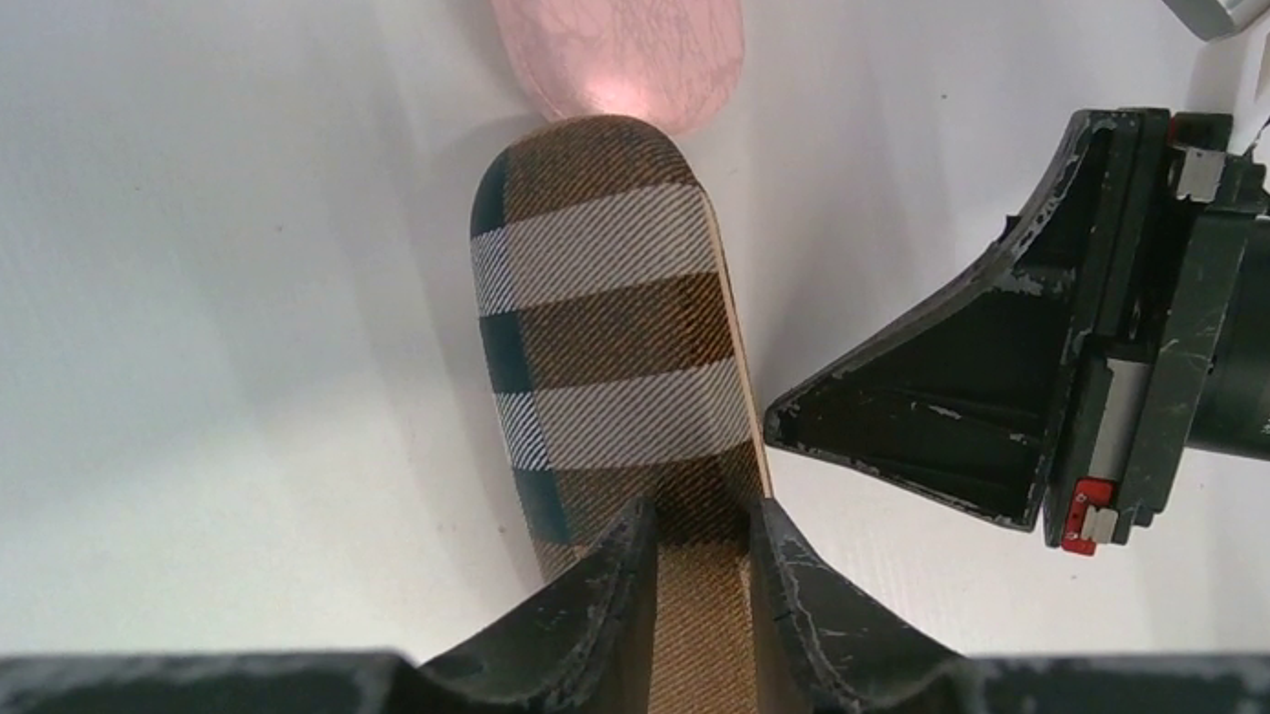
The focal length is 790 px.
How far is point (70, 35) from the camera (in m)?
0.156
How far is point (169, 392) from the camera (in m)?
0.168
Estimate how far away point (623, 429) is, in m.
0.146
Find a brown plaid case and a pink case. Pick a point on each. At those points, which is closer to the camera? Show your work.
Brown plaid case: pixel (595, 251), depth ≈ 14.0 cm
Pink case: pixel (623, 43), depth ≈ 17.9 cm
Comparison: 14.0 < 17.9
Closer: brown plaid case
